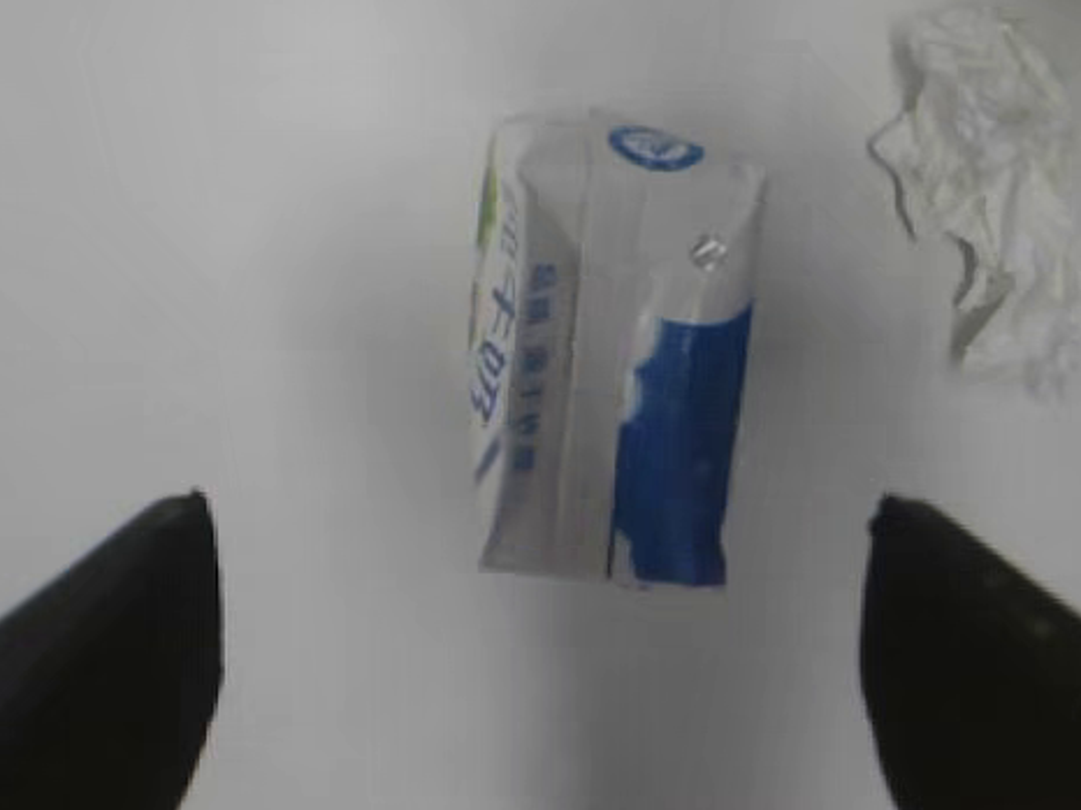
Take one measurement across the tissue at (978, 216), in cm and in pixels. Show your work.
Real size ≈ 8.3 cm
Endpoints: (957, 5), (995, 372)
Size in pixels = √((995 - 957)² + (372 - 5)²) = 369 px
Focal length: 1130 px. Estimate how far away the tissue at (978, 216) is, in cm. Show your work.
Depth = focal length · real size / size in pixels = 1130 · 8.3 / 369 = 25.4 cm
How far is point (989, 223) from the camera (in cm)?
25.5
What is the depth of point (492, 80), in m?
0.27
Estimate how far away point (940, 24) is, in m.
0.25
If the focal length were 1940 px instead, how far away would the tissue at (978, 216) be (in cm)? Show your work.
Depth = focal length · real size / size in pixels = 1940 · 8.3 / 369 = 43.6 cm
